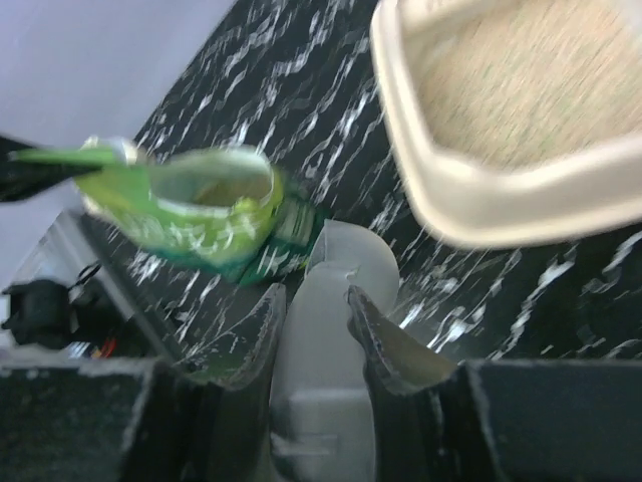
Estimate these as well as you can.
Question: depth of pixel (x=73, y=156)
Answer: It's 289 mm away.

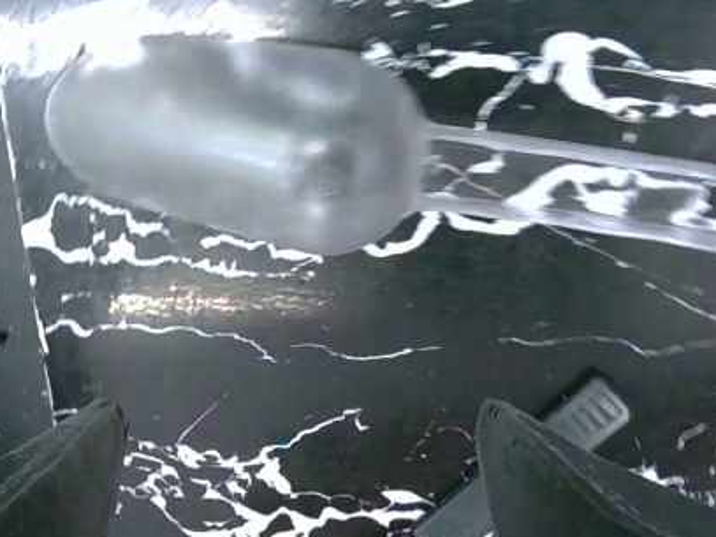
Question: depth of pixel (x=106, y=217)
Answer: It's 233 mm away.

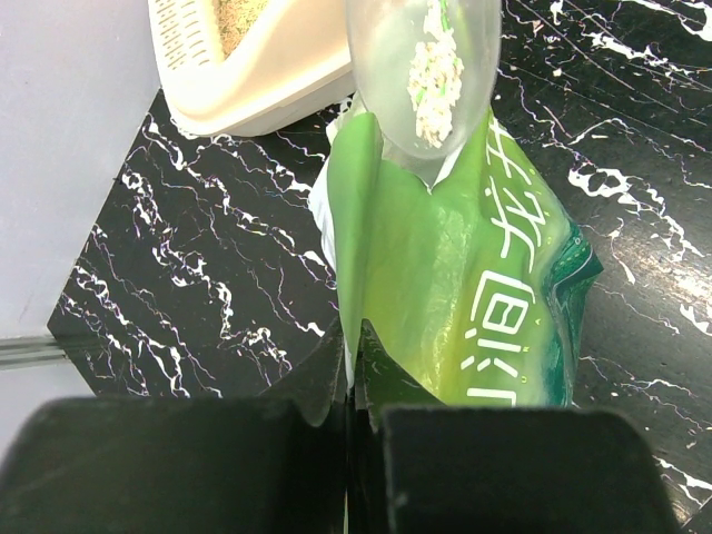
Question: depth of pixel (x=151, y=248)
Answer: It's 558 mm away.

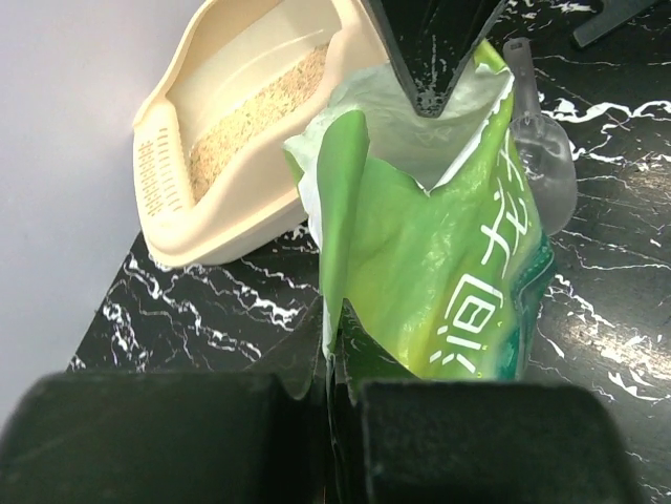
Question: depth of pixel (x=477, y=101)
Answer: It's 177 mm away.

